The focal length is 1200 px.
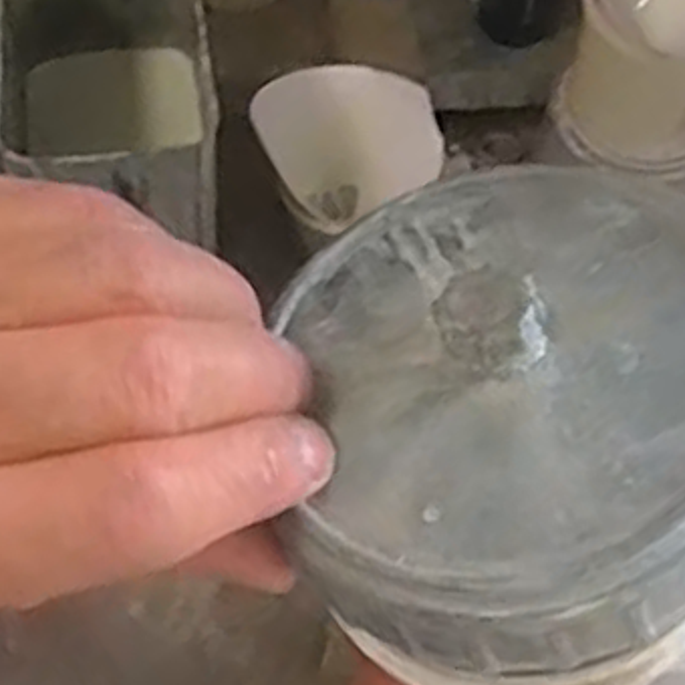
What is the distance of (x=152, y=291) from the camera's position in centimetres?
18.7

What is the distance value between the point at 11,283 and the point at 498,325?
8.0cm

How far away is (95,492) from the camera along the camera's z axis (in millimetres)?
176

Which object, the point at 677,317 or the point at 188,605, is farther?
the point at 188,605

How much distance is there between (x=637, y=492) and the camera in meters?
0.194

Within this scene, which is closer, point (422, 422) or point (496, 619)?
point (496, 619)

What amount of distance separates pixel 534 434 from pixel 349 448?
3.3cm

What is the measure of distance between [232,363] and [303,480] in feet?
0.078

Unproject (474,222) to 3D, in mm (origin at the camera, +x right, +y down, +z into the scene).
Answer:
(27, -24, 240)

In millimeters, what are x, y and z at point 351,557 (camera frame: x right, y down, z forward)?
(2, 35, 201)

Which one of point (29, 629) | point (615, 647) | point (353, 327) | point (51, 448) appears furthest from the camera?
point (29, 629)

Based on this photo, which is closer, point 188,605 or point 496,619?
point 496,619

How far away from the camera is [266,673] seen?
0.700m

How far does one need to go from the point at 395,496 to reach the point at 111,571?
51 mm

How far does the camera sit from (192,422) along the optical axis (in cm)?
18.6

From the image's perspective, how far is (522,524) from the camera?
0.196 metres

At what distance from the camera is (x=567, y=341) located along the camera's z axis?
0.703ft

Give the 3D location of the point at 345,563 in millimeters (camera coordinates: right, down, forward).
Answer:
(1, 36, 201)

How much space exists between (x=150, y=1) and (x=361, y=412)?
0.547 metres

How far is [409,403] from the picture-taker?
0.216 metres

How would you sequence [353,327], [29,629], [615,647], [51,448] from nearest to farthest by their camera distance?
1. [51,448]
2. [615,647]
3. [353,327]
4. [29,629]

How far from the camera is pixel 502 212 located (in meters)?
0.240
